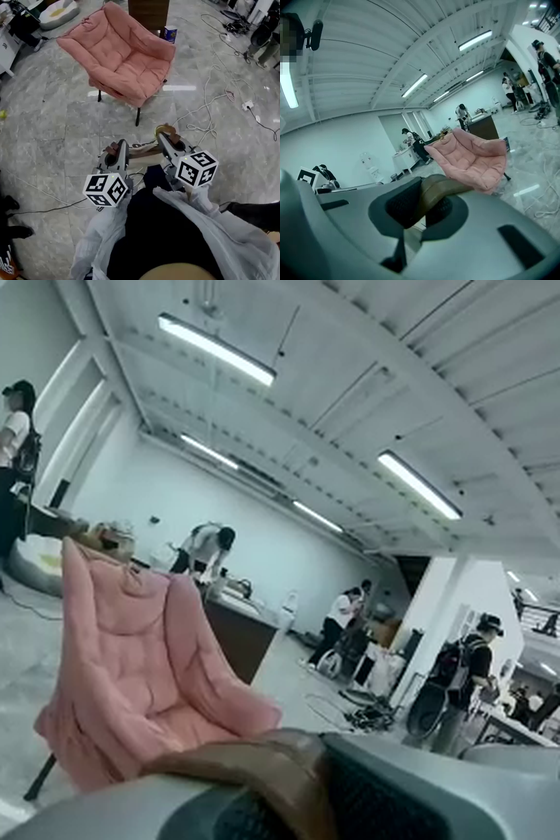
- If I'm looking through this camera, how far away is the point at <380, 730>? Answer in meters. Digits only.
= 2.70
- Tell me the distance from the camera to the point at <368, 383>. Answer in meters. Digits only.
= 2.32
- whats closer to the camera the point at <432, 545> or the point at <272, 358>
= point at <272, 358>
